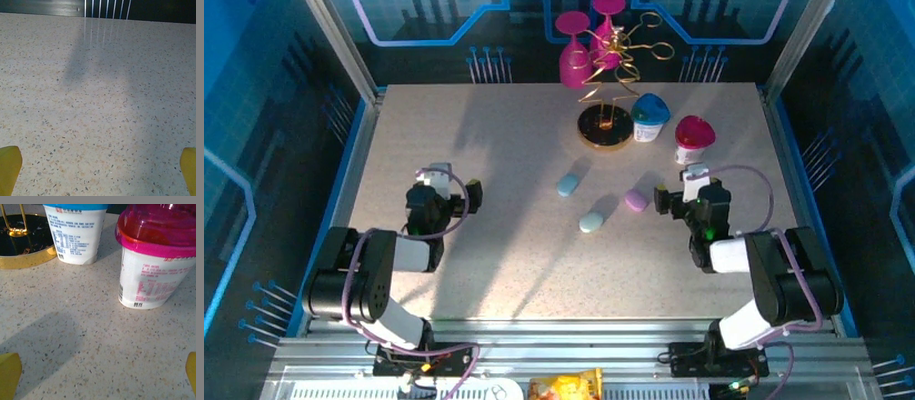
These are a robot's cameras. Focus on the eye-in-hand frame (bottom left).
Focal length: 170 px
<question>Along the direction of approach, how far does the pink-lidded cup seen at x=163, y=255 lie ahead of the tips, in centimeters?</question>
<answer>6.9 centimeters more.</answer>
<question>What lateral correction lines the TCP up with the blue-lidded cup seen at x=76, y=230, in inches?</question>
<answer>1.3 inches to the left, roughly.</answer>
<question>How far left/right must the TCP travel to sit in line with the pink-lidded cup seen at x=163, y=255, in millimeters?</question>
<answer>My estimate is 50 millimeters to the right.</answer>
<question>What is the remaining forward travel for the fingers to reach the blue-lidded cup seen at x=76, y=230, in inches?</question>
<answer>Looks like 6.5 inches.</answer>
